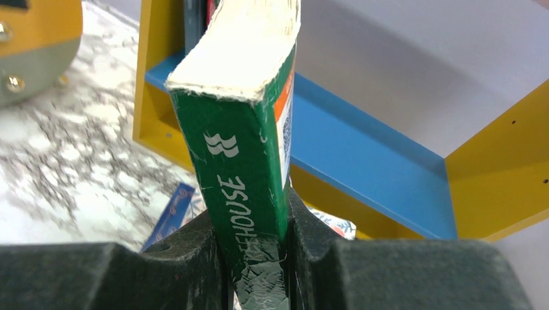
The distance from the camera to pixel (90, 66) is 21.1 inches.
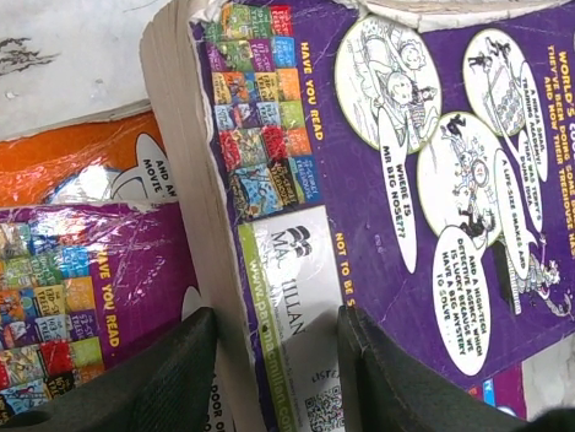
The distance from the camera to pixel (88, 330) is 5.2 inches.
